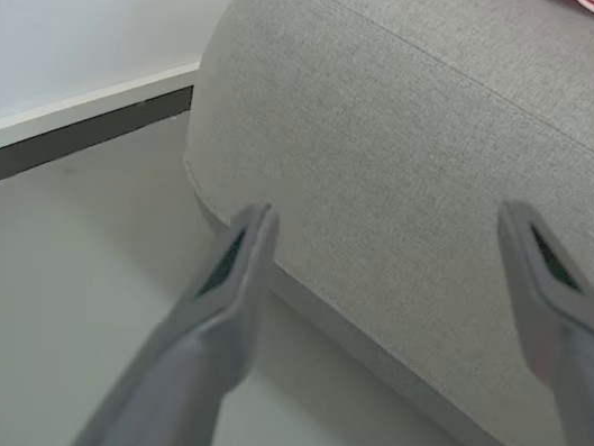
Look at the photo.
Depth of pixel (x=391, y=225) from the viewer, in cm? Approx. 37.6 centimeters
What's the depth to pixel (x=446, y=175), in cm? Approx. 34.1 centimeters
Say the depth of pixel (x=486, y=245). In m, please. Approx. 0.338 meters
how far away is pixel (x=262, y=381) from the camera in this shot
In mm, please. Approx. 520 millimeters
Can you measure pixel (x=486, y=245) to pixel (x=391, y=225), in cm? Approx. 6.8 centimeters
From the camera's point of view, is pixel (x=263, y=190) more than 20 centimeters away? Yes
